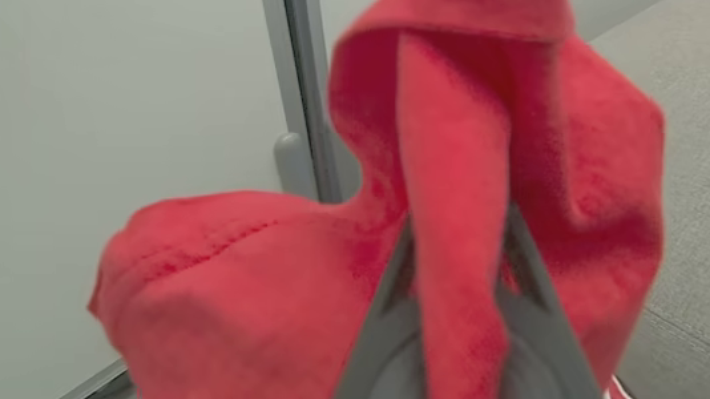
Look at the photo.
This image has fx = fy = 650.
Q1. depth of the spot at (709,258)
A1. 39 cm

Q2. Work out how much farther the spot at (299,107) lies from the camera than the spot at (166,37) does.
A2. 14 cm

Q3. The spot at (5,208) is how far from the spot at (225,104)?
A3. 22 cm

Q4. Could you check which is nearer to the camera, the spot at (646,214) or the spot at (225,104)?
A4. The spot at (646,214)

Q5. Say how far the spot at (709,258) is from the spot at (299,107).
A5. 53 cm

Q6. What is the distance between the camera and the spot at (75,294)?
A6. 70 cm

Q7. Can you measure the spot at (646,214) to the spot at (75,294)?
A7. 69 cm

